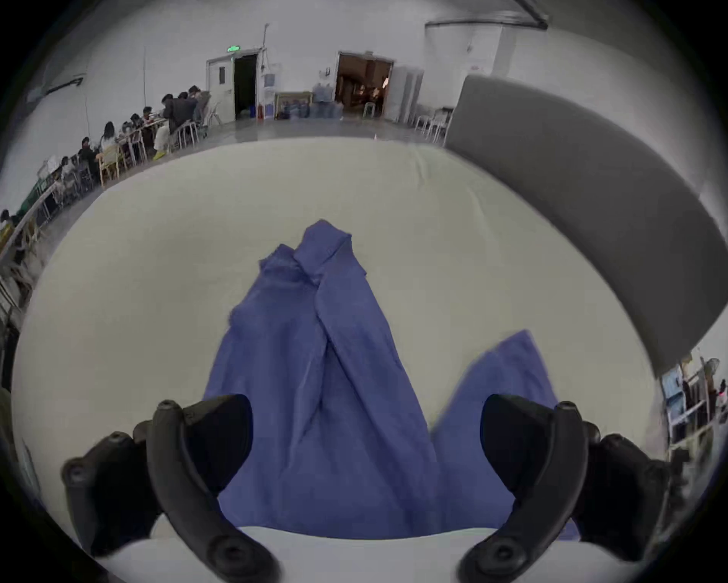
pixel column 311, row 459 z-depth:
0.145 m.
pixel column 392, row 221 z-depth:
0.386 m.
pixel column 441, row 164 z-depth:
0.727 m.
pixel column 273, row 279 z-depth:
0.257 m.
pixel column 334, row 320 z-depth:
0.220 m.
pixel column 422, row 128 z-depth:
4.608 m.
